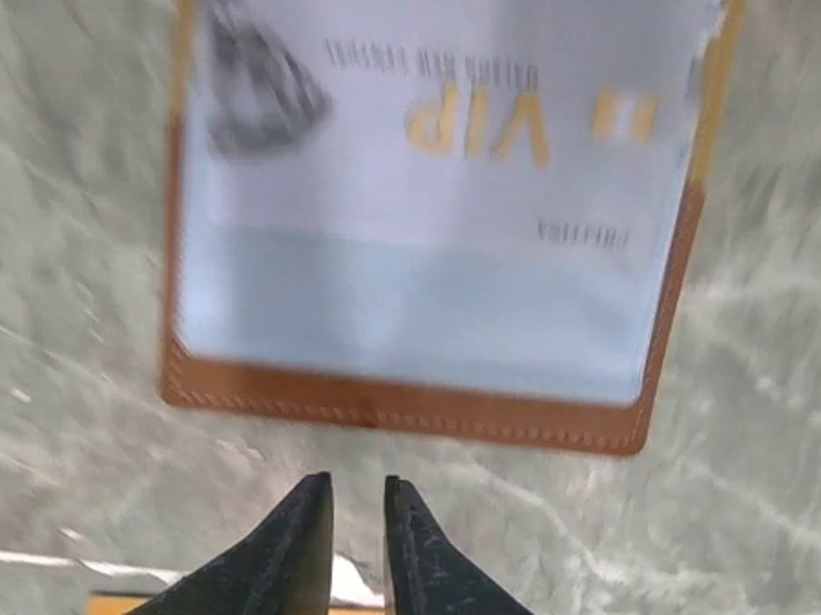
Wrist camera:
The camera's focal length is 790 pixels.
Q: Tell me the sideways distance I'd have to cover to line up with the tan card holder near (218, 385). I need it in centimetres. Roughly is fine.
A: left 3 centimetres
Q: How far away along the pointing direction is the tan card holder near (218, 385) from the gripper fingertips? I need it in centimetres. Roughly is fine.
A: 3 centimetres
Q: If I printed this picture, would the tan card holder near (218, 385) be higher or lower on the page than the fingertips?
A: higher
